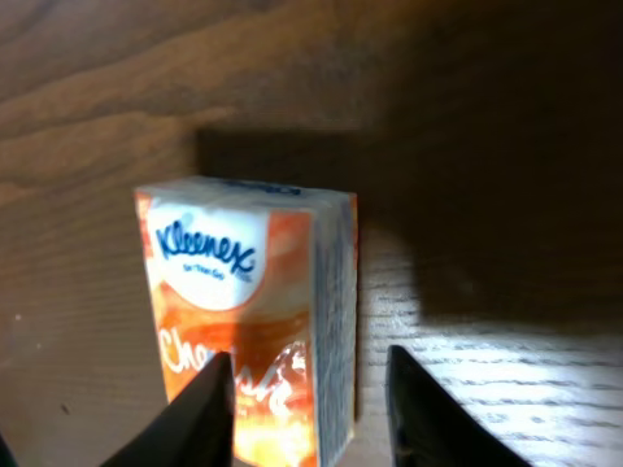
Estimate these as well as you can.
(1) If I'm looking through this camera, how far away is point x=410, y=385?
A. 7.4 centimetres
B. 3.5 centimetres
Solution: A.
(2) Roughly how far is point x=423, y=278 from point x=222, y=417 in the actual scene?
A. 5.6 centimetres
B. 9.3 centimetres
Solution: A.
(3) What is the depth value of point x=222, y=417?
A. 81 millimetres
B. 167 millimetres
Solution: A.
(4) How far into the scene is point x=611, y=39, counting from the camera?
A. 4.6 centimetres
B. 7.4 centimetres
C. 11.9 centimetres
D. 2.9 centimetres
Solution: B.
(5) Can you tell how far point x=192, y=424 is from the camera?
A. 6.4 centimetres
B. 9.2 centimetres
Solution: A.
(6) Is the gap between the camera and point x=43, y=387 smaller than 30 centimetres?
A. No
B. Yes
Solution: B.
